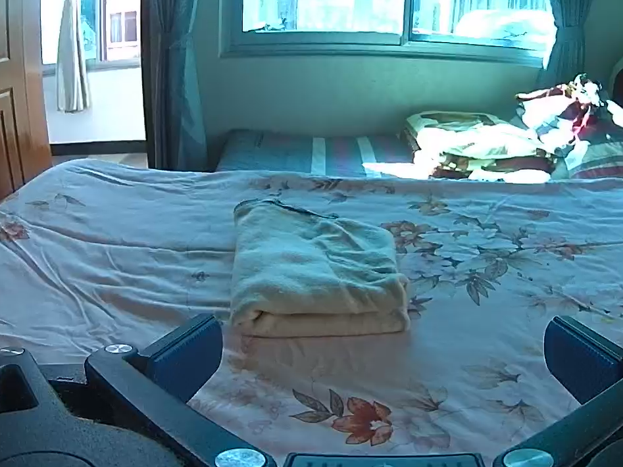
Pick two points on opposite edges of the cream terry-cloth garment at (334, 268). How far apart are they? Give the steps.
Actual span ≈ 19.8 cm
Opposite edges: (233, 268), (397, 268)
Span in the image = 397 - 233 = 164 px
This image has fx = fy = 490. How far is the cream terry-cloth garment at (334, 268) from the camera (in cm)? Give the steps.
Depth = focal length · actual span / span in the image = 490 · 19.8 / 164 = 59.2 cm
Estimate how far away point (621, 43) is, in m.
2.375
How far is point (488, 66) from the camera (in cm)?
240.8
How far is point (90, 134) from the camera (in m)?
3.223
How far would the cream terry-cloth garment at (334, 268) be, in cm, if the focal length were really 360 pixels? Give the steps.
Depth = focal length · actual span / span in the image = 360 · 19.8 / 164 = 43.5 cm
